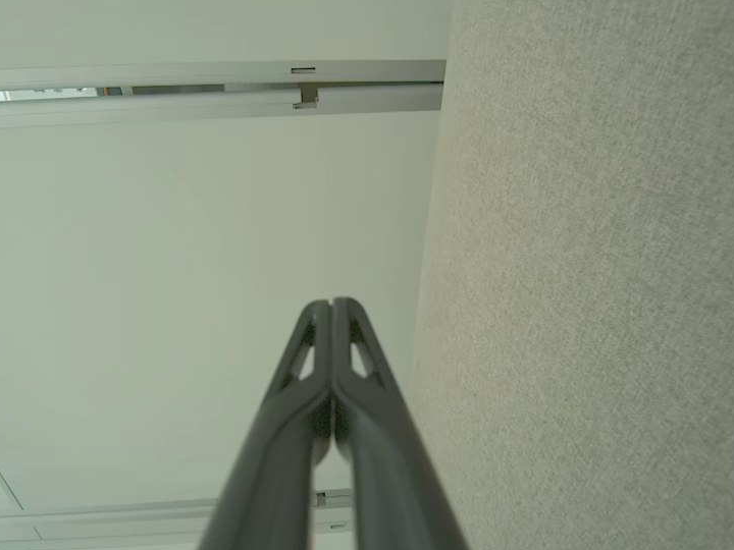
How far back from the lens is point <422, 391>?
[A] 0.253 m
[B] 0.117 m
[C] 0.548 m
C
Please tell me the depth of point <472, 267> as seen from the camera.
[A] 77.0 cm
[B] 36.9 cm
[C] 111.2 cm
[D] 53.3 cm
B
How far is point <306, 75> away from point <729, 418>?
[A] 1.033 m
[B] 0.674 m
B
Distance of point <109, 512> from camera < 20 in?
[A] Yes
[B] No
B
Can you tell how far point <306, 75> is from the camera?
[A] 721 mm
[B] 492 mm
A
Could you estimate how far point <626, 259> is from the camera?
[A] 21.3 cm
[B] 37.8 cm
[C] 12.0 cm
A
